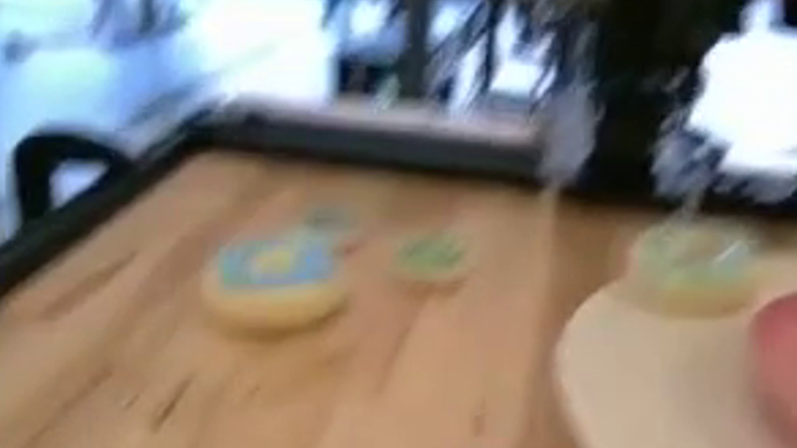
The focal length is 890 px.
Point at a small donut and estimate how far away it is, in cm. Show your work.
Position in the image: (432, 260)
Edge pixels: (394, 259), (470, 259)
Span in pixels = 470 - 394 = 76 px
Physical span ~ 5.2 cm
Distance = focal length * physical span / span in pixels = 890 * 5.2 / 76 = 60.9 cm
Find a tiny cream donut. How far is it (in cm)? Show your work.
Position in the image: (691, 260)
Edge pixels: (629, 269), (754, 269)
Span in pixels = 754 - 629 = 125 px
Physical span ~ 8.0 cm
Distance = focal length * physical span / span in pixels = 890 * 8.0 / 125 = 57.0 cm
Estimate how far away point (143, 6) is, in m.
4.936
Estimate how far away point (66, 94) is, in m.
3.748
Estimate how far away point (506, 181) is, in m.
0.736
